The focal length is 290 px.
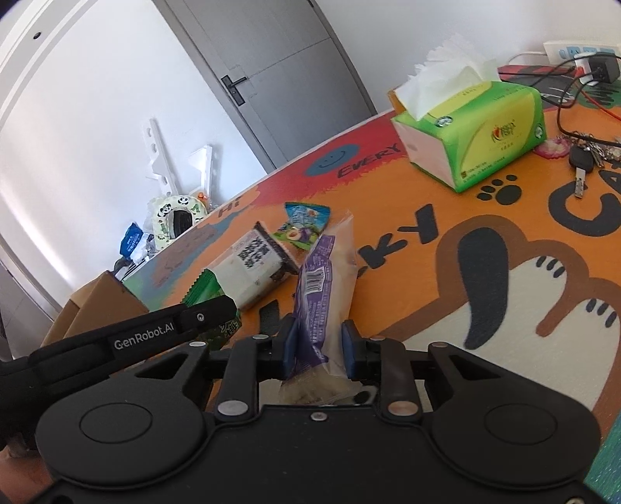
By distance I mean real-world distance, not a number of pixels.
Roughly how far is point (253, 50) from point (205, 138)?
663 mm

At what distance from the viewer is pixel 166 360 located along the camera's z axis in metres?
0.077

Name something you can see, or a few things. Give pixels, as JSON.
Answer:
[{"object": "purple-and-clear snack packet", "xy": [322, 279]}]

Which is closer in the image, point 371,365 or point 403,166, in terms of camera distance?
point 371,365

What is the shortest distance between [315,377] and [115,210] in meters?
2.302

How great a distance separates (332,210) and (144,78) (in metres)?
1.914

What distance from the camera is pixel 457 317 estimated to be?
0.489 feet

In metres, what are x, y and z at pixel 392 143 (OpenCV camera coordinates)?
(0.103, -0.158, 0.377)

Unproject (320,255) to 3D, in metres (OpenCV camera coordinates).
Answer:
(0.001, 0.000, 0.154)

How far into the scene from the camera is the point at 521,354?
0.368 ft

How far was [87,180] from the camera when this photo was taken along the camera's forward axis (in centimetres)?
161.2

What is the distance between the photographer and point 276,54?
1492 millimetres

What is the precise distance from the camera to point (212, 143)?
5.622 feet

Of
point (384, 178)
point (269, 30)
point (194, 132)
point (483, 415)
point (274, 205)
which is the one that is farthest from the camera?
point (194, 132)

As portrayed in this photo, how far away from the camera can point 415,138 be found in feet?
0.794

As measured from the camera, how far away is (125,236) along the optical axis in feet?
5.932

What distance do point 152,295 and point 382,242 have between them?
378 millimetres

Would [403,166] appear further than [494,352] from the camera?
Yes
